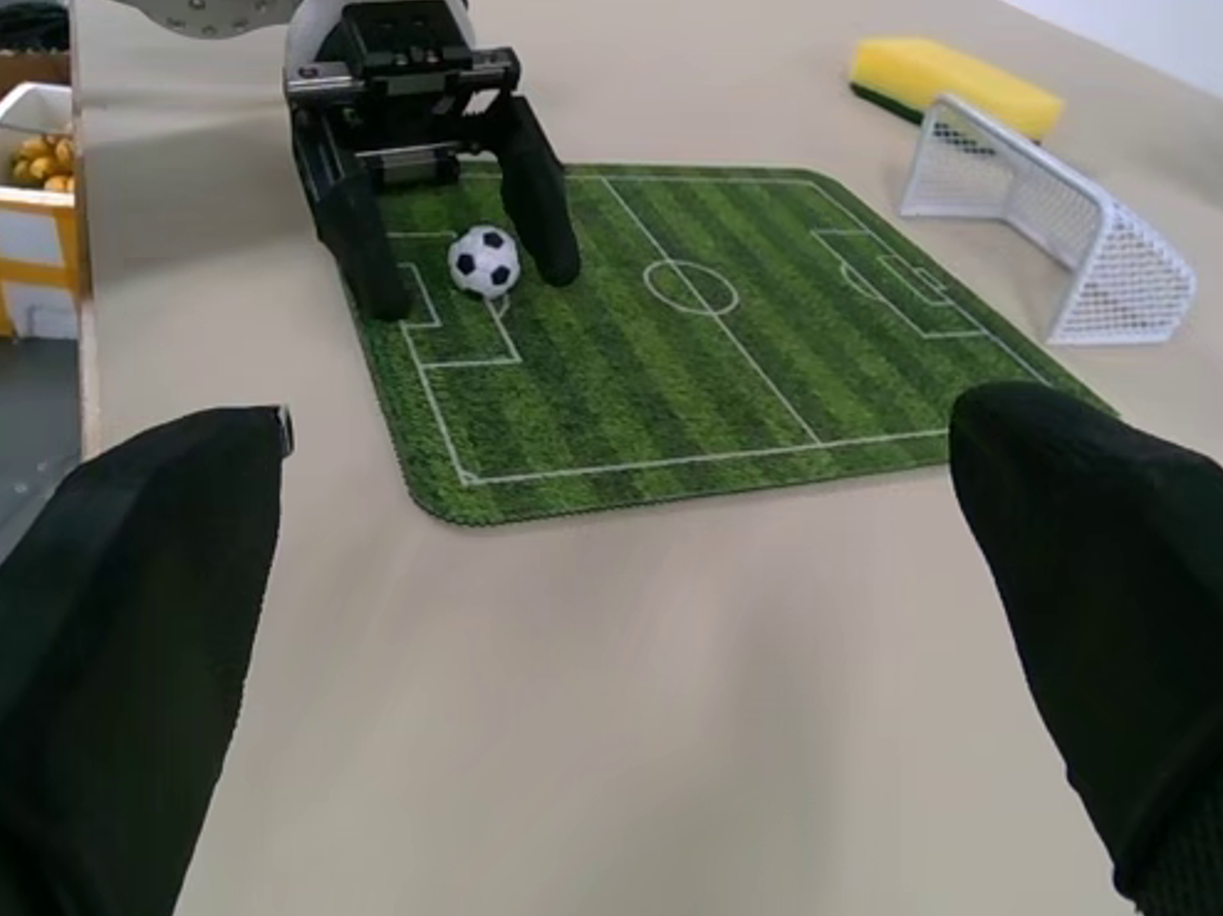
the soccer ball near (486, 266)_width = 22 millimeters
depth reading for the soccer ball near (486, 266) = 310 millimeters
